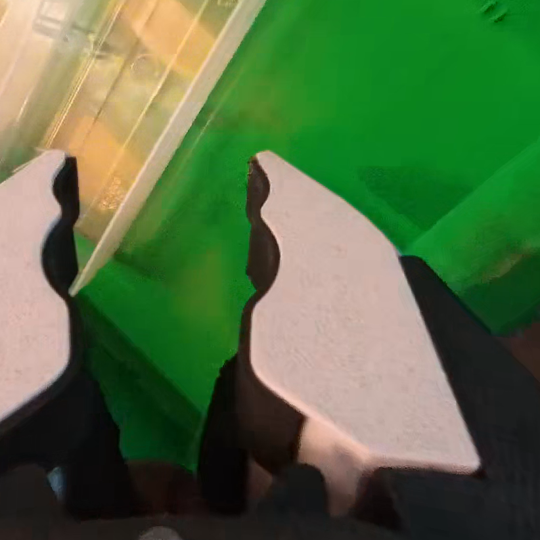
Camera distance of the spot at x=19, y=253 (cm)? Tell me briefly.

The spot at x=19, y=253 sits 8.6 cm from the camera.

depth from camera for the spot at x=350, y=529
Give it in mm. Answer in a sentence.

In this image, the depth of the spot at x=350, y=529 is roughly 58 mm.

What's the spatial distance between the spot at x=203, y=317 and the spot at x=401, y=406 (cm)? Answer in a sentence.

The spot at x=401, y=406 lies at a distance from the spot at x=203, y=317 of about 14.5 cm.

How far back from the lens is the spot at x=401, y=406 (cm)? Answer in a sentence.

In this image, the depth of the spot at x=401, y=406 is roughly 7.5 cm.

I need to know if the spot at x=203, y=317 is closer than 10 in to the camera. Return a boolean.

True

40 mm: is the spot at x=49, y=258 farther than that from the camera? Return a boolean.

True

